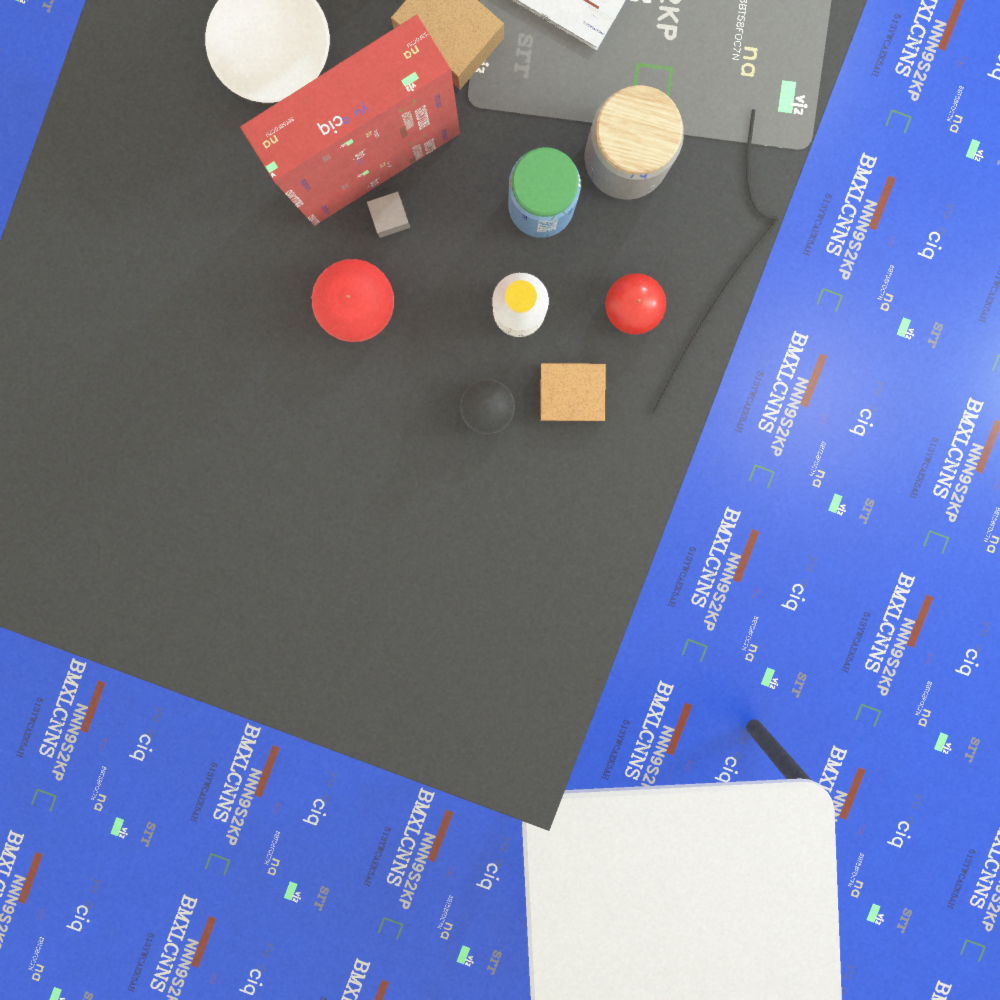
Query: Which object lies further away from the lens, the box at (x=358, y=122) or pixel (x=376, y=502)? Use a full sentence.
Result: From the camera's viewpoint, the farther of the box at (x=358, y=122) and pixel (x=376, y=502) is pixel (x=376, y=502).
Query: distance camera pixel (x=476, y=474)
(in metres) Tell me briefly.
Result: Pixel (x=476, y=474) is at a depth of 1.47 m.
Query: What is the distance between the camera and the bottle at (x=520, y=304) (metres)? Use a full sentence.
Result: The range from the camera to the bottle at (x=520, y=304) is 1.31 m.
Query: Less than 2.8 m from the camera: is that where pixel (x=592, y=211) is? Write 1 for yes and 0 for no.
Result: 1
